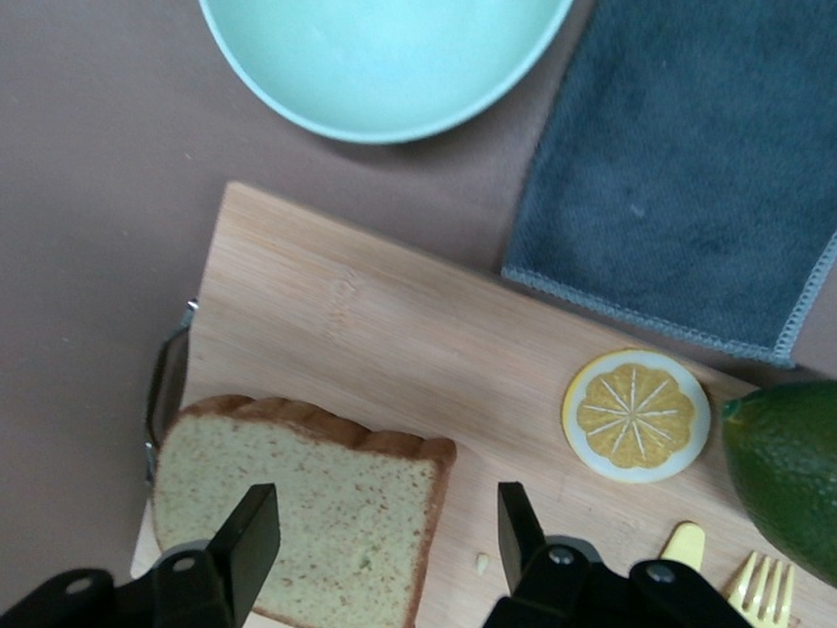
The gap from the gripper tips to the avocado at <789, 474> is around 12.7 cm.
